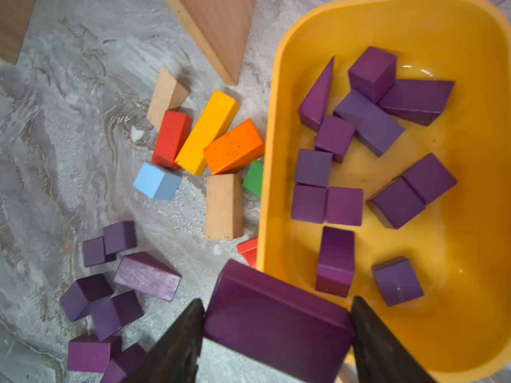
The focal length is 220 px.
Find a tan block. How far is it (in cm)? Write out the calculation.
Position in the image: (224, 205)
Edges: (224, 174), (224, 239)
Apparent size = 239 − 174 = 65 px
Physical size ≈ 5.9 cm
Depth = focal length × physical size ÷ apparent size = 220 × 5.9 ÷ 65 = 20.0 cm
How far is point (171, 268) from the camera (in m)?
0.246
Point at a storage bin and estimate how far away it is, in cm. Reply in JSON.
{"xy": [484, 232], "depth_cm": 15.1}
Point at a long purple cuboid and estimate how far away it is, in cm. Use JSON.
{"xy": [278, 326], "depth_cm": 8.6}
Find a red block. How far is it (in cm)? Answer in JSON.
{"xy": [247, 252], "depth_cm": 20.5}
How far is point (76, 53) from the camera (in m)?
0.318
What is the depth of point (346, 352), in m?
0.084
